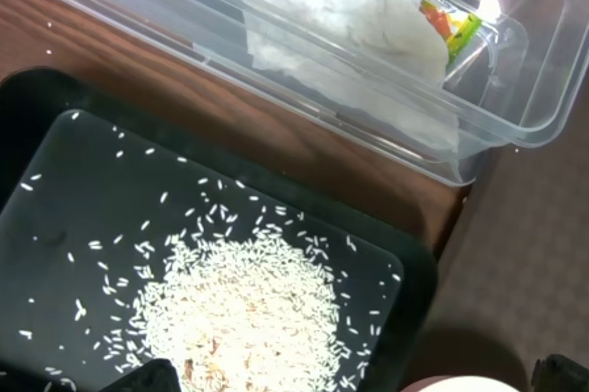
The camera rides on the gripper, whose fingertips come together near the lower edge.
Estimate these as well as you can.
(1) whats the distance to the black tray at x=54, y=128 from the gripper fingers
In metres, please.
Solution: 0.274
